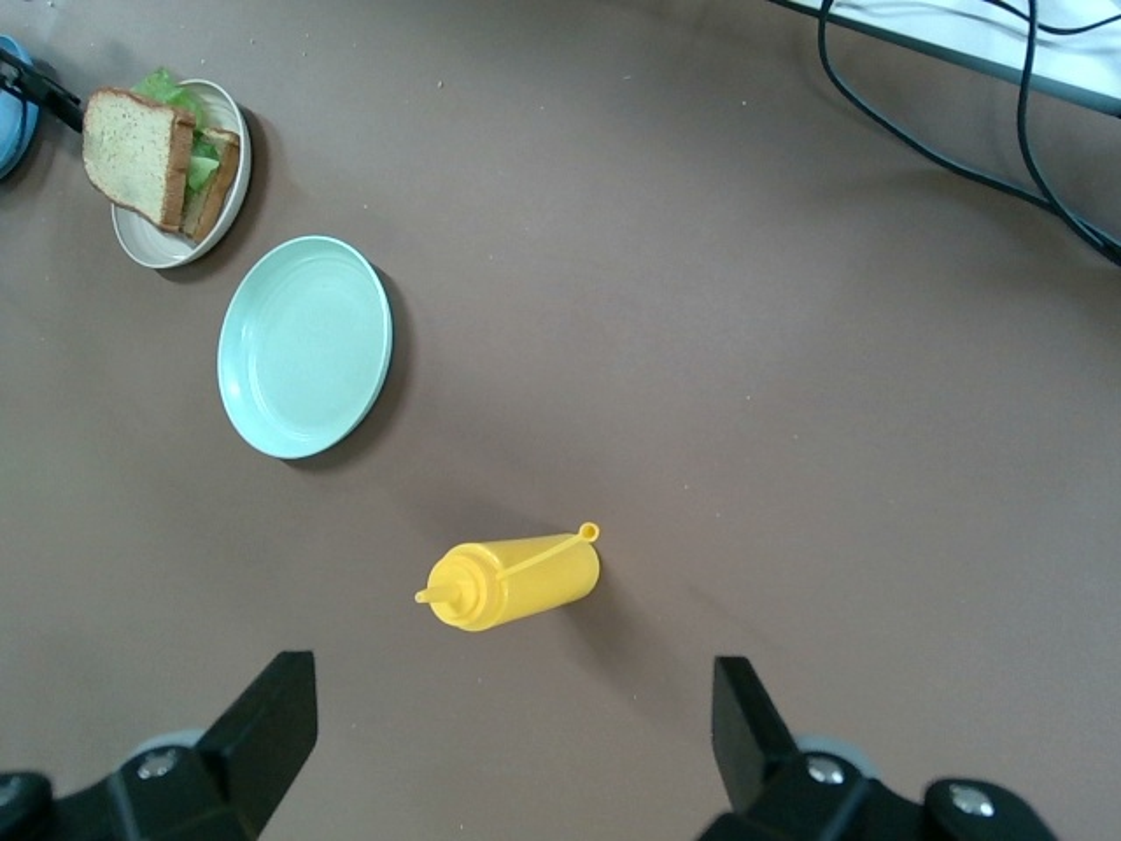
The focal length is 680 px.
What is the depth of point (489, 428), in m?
0.533
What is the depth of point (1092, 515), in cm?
37.0
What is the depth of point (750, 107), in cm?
47.5
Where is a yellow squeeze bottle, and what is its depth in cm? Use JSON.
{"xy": [484, 586], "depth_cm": 35.4}
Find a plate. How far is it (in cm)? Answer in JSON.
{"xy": [305, 342], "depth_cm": 61.5}
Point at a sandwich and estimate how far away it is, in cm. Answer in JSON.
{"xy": [165, 165], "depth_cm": 63.3}
